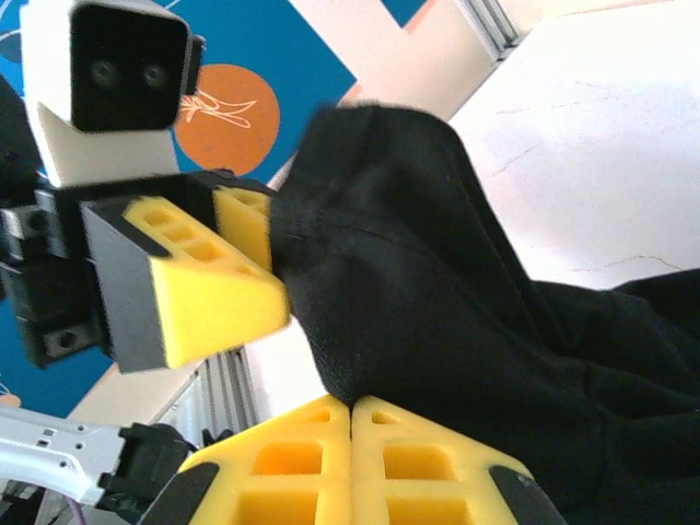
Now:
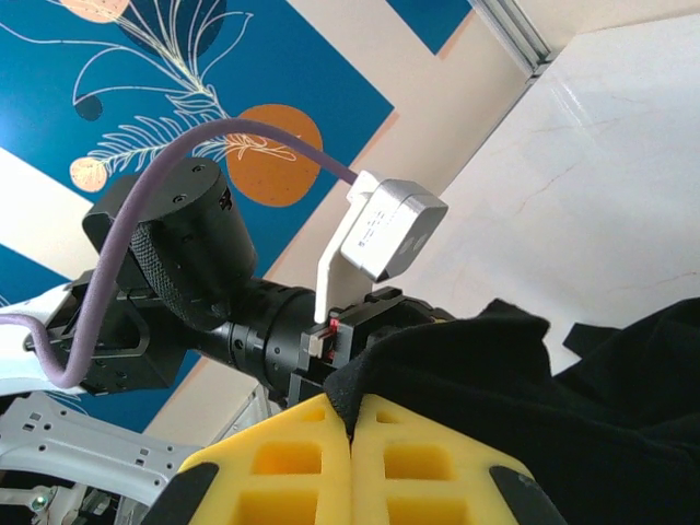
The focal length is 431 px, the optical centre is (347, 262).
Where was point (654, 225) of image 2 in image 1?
[606, 209]
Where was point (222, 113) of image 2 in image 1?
hidden
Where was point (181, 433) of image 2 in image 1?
[115, 412]
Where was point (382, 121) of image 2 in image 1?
[344, 93]
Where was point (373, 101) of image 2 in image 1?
[334, 69]
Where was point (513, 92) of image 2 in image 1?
[478, 75]
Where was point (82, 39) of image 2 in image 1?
out of view
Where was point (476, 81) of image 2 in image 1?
[442, 60]
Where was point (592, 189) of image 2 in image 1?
[548, 172]
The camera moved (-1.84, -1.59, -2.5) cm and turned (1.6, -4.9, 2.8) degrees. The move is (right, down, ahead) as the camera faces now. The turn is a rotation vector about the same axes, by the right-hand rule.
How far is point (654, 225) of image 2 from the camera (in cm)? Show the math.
Match in image 1: (606, 209)
Lens distortion: small
Corrected for the turn = (606, 209) rotated by (-1.6, 4.9, -2.8) degrees = (655, 204)
Parallax in y = 204 - 225 = -21 px
Pixels from centre = 204 - 262 = -58 px
Depth = (focal length · move down - pixels from centre · move ahead) / parallax = (431 · (-1.59) - (-58) · (-2.5)) / (-21) = (-685.29 - 145) / (-21) = -830.29 / (-21) = 39.5 cm
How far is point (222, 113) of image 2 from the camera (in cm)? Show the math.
Match in image 1: hidden, so can't triangulate
Estimated depth ≈ 64.6 cm
